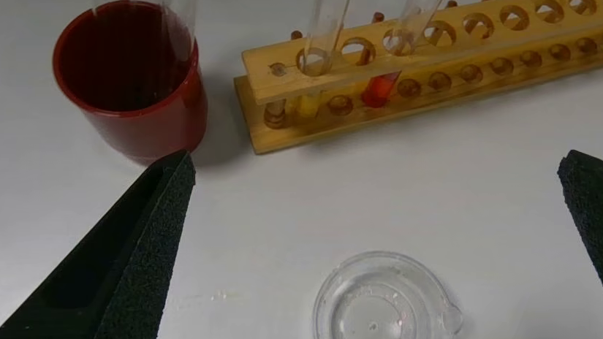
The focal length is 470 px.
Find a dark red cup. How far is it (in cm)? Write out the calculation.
Location: (147, 115)
Edges: (81, 14), (197, 145)
Apparent span = sqrt((197 - 81)^2 + (145 - 14)^2) = 175 px
Actual span: about 10.9 cm
Depth = focal length * actual span / apparent span = 470 * 10.9 / 175 = 29.3 cm
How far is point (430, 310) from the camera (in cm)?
33.7
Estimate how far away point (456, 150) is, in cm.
38.8
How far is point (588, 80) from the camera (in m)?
0.431
